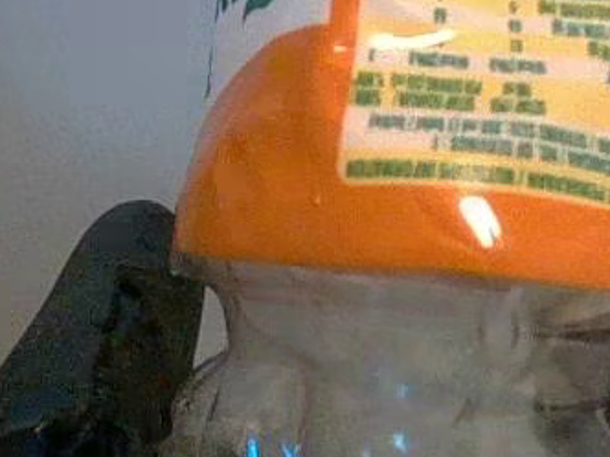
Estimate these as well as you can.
Operator: does the spot at pixel (574, 50) exceed 35 mm in distance from the camera
Write 1 for yes and 0 for no.
Robot: 1
Operator: How far does the spot at pixel (531, 15) lie from the point of view of this shot, in mm?
Robot: around 60 mm
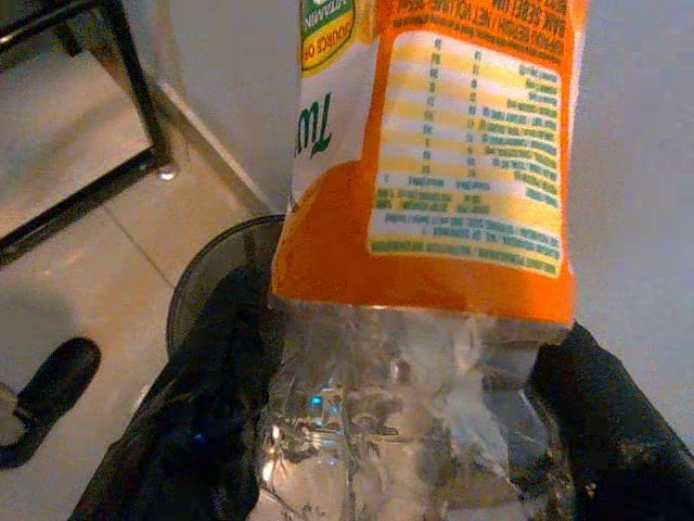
Operator: does the spot at pixel (548, 33) exceed 120 mm in distance from the camera
Write 1 for yes and 0 for no.
Robot: 0
Operator: How far does the spot at pixel (388, 488) lie from the point of view of this shot, in mm?
Robot: around 73 mm
